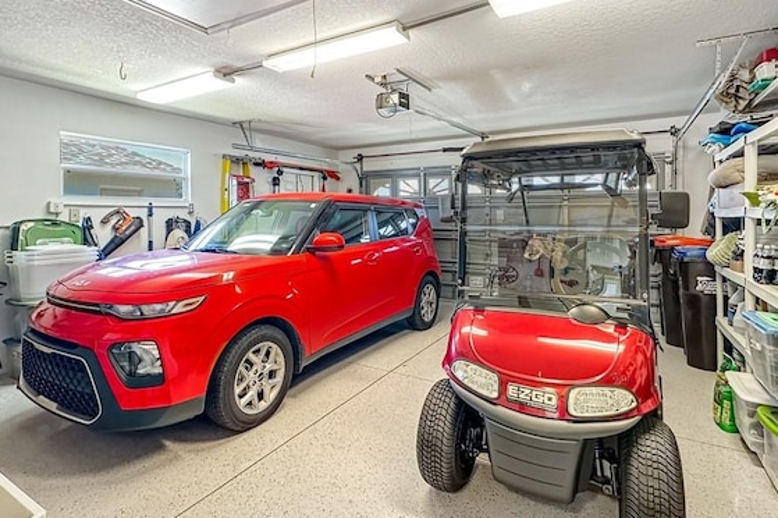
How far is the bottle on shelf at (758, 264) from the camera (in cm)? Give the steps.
Edge pixels: (758, 244), (760, 283)
Actual span ≈ 22.4 cm
Span in pixels = √((760 - 758)² + (283 - 244)²) = 39 px
Focal length ≈ 400 px
Depth = focal length · actual span / span in pixels = 400 · 22.4 / 39 = 229.7 cm
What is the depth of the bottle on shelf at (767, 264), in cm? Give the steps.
Edge pixels: (768, 245), (767, 284)
Actual span ≈ 21.1 cm
Span in pixels = √((768 - 767)² + (284 - 245)²) = 39 px
Depth = focal length · actual span / span in pixels = 400 · 21.1 / 39 = 216.4 cm
